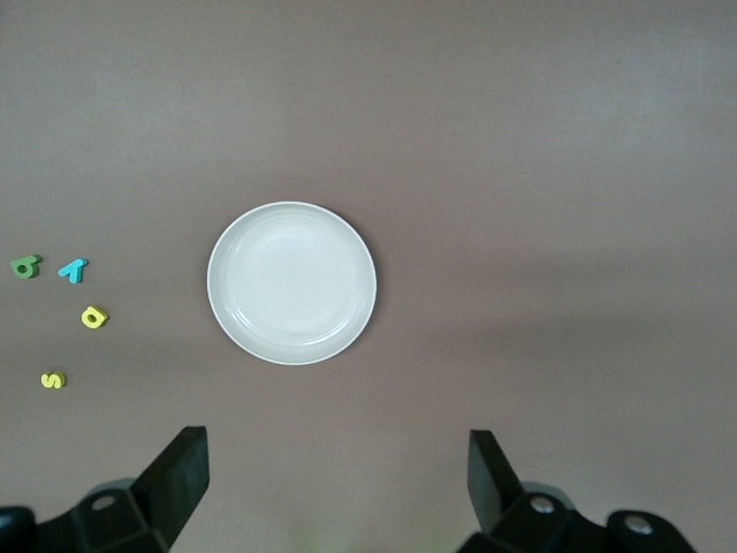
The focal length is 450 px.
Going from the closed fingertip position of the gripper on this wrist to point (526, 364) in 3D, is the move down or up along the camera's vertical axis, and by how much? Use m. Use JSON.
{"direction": "down", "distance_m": 0.052}

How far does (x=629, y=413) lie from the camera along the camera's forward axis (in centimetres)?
59.1

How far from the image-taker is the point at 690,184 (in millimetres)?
524

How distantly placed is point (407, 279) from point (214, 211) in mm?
244

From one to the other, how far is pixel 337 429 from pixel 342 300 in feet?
0.594

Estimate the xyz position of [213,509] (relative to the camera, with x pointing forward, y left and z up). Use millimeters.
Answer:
(623, 222, -326)

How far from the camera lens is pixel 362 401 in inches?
23.04

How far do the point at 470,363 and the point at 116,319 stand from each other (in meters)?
0.452

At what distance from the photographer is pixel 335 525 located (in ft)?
2.067

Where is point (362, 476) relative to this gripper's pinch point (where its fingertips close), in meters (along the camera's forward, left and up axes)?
(0.447, 0.002, -0.213)

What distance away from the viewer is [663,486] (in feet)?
2.021

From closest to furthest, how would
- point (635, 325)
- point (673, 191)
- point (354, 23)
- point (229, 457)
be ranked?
point (354, 23), point (673, 191), point (635, 325), point (229, 457)

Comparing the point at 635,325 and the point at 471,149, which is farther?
the point at 635,325

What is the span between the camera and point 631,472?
2.007 feet

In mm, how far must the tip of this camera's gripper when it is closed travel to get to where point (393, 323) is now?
398

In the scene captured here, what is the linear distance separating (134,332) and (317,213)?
0.282m

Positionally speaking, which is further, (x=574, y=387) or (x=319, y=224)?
(x=574, y=387)

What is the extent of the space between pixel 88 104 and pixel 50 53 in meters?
0.062

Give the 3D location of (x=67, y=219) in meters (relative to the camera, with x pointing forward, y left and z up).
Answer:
(0.528, 0.364, 0.070)

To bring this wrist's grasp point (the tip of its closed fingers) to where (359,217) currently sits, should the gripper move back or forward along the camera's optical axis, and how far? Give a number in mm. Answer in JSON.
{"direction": "forward", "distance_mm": 366}

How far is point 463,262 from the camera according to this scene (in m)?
0.543

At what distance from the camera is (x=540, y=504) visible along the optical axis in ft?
0.339

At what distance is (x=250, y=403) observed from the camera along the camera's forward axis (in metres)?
0.586

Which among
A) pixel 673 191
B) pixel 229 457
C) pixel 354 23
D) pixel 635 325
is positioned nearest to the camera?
pixel 354 23

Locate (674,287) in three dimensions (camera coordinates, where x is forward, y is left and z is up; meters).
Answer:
(0.552, -0.379, -0.011)

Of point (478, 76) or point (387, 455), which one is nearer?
point (478, 76)

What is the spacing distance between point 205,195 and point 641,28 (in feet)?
1.722
